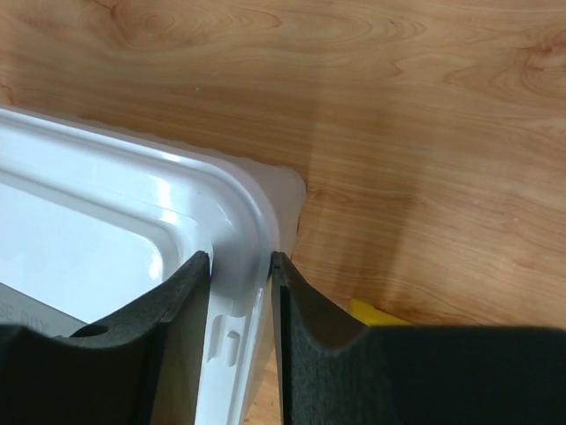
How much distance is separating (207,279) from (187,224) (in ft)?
0.08

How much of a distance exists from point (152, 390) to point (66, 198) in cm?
12.4

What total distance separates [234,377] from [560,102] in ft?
0.76

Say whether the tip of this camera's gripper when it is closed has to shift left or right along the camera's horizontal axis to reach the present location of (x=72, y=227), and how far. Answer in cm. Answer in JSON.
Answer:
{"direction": "left", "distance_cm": 7.5}

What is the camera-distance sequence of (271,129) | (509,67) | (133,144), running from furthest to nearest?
(271,129) → (509,67) → (133,144)

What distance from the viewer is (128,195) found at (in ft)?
0.48

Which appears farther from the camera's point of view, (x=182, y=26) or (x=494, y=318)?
(x=182, y=26)

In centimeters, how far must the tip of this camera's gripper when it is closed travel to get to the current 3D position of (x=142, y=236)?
4.1

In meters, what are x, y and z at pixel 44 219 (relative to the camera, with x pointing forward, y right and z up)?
(0.162, -0.107, -0.003)

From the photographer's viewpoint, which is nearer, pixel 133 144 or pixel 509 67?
pixel 133 144

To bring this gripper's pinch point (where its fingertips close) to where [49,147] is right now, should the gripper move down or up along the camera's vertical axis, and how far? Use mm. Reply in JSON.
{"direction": "up", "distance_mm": 46}

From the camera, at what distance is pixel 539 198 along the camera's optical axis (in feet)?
0.79

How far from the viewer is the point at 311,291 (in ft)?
0.33

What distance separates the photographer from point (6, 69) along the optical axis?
1.175 ft

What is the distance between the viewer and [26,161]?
6.20 inches

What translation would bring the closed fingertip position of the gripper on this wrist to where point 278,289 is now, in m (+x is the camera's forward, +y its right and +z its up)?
(-0.039, 0.015, -0.004)

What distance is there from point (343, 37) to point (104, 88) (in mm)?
210

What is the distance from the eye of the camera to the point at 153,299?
0.302ft

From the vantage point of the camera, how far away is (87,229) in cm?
15.6

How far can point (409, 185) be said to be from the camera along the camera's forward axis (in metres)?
0.26

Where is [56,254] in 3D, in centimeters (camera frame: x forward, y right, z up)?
(16.6, -10.4, -1.9)

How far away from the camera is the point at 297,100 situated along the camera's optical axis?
0.27 m

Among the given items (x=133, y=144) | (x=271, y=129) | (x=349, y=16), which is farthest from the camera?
(x=271, y=129)

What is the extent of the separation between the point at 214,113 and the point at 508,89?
19.7 cm

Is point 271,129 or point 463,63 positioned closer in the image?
point 463,63

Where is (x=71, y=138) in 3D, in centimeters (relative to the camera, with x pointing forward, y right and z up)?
(15.2, -8.8, 3.1)

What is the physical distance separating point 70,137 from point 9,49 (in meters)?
0.30
